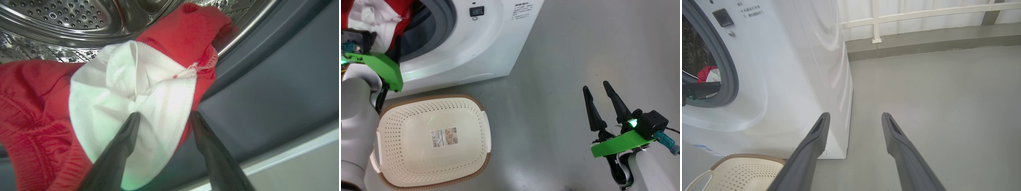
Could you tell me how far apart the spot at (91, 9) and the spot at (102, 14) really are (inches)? 0.8 inches
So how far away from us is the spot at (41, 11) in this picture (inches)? 9.6 inches
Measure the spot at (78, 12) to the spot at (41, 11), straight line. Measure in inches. 2.8 inches
